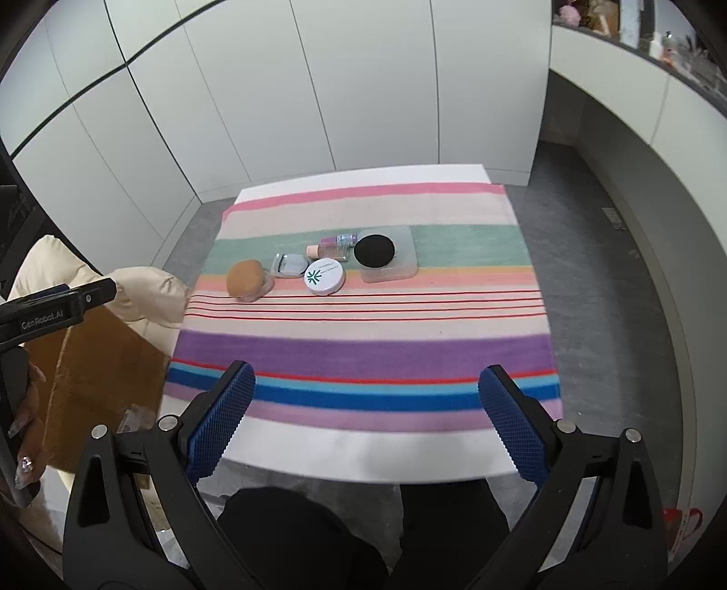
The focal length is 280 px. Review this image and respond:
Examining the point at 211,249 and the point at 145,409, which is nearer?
the point at 145,409

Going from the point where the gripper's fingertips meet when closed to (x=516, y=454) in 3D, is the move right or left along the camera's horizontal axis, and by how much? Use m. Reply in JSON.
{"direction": "right", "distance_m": 0.050}

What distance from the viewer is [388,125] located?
3.262 ft

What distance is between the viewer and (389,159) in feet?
3.73

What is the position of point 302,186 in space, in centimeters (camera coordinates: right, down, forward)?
(-12.9, -20.8, 54.9)

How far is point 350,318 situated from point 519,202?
1.07 metres

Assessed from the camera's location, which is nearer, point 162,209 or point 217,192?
point 162,209

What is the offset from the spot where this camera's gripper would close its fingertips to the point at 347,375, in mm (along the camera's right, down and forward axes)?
(-22, 68, 191)

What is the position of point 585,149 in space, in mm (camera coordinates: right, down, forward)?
(1353, -847, 1166)

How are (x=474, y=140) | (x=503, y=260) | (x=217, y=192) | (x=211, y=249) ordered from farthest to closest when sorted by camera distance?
(x=217, y=192) → (x=474, y=140) → (x=211, y=249) → (x=503, y=260)

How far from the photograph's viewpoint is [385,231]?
1.329 feet

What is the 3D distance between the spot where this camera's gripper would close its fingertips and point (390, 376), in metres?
0.20

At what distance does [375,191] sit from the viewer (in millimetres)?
498

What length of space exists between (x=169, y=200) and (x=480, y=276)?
1.55m

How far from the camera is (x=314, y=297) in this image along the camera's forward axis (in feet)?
1.27

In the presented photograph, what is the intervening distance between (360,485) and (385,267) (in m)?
0.61

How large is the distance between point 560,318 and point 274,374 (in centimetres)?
86.0

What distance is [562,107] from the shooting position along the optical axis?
1108 mm

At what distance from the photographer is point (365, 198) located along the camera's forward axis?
19.35 inches

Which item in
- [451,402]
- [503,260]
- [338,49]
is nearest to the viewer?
[451,402]

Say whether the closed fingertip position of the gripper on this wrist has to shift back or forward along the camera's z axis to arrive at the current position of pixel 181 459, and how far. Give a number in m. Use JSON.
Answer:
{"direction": "back", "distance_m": 0.074}

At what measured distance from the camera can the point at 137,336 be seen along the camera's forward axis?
34.3cm

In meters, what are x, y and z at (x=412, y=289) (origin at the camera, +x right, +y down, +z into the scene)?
(0.063, 0.003, 0.371)

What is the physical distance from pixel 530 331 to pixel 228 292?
16.86 inches

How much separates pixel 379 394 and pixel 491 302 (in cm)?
18.6

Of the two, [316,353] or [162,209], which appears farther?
[162,209]

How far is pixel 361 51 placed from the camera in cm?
73.3
